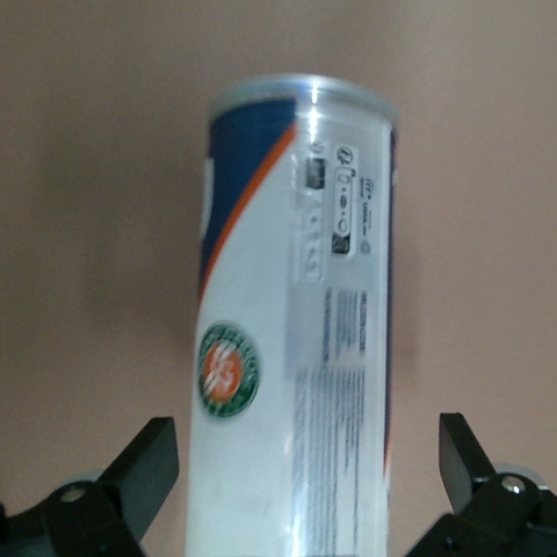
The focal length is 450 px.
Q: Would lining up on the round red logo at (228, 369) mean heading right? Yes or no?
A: no
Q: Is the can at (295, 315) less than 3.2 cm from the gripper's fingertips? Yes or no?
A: no
